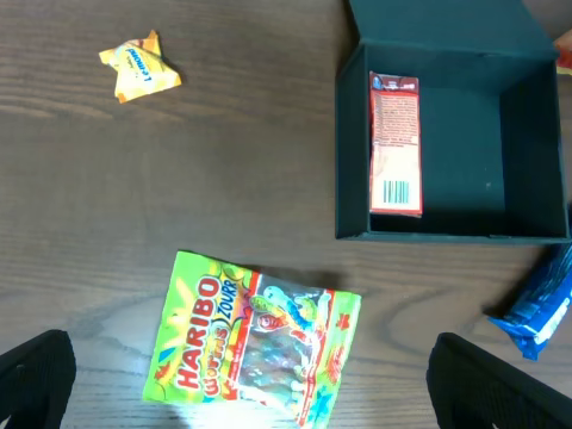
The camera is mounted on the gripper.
[request] How far ahead of your fingertips is the teal box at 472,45, counting only the way the gripper faces? (in millimeters) Number only.
[reply] 335
[request] If I want the jaws centered on the small yellow packet at 148,76 vertically in the wrist view, how far up or down do I go? (in millimeters) Number only. Use signs: + is down.
[reply] -27
[request] The teal box sits on which side of the fingers, left or right?
[reply] right
[request] Which way should I jog the tool to line it up with the small yellow packet at 148,76, left or right?
[reply] left
[request] The small yellow packet at 148,76 — depth? (in millimeters) Number only.
[reply] 380
[request] What's the end-effector-frame vertical offset between the gripper's line and the teal box? (in millimeters) Number only. Count down as positive.
[reply] -56
